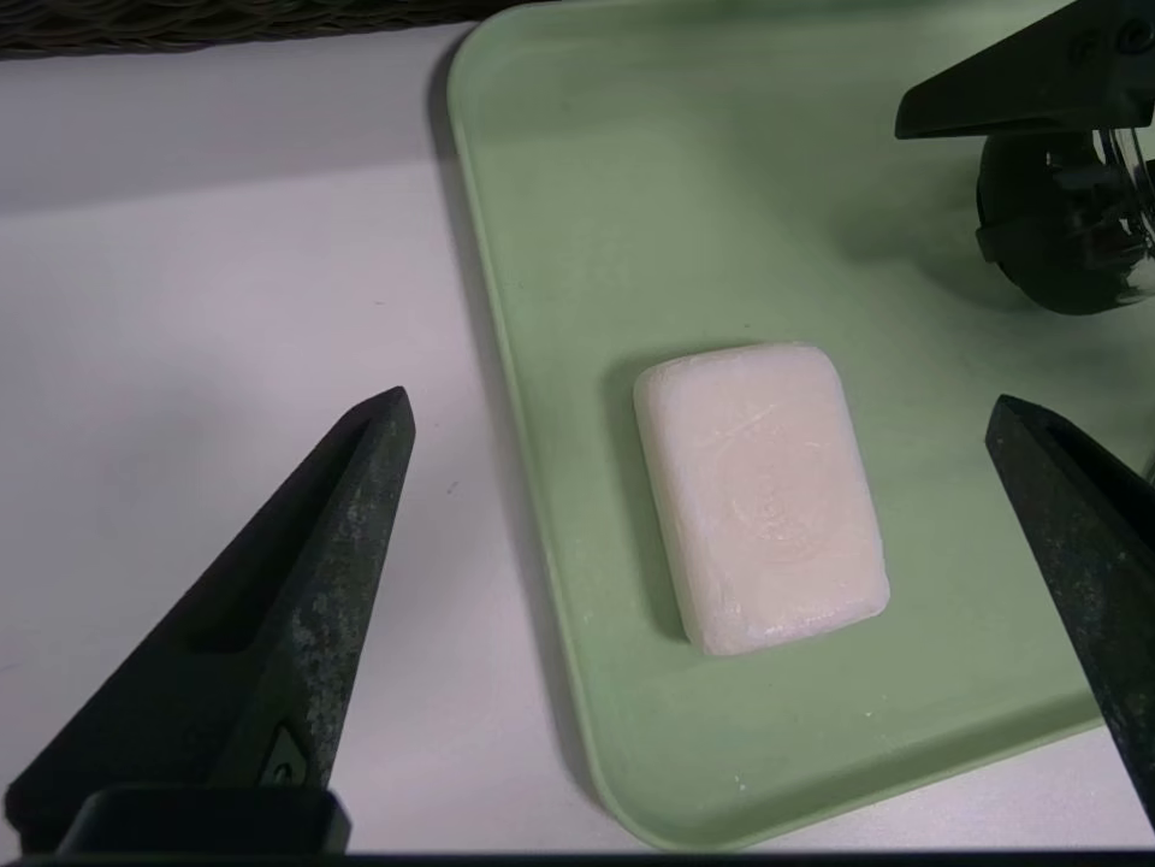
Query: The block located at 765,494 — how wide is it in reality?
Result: 6.3 centimeters.
